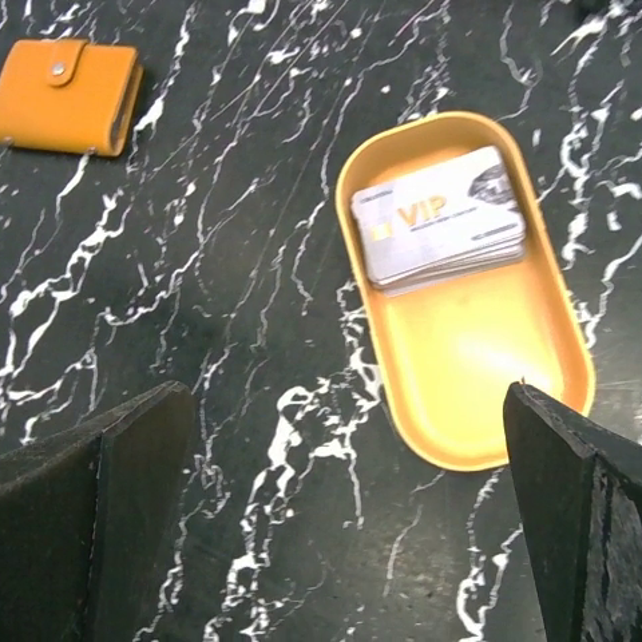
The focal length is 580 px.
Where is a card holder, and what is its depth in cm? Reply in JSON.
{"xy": [63, 96], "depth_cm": 40.5}
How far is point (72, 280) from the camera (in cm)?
40.0
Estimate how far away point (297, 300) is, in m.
0.364
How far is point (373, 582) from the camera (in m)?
0.326
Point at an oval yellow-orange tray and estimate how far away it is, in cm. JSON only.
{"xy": [480, 333], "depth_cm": 33.1}
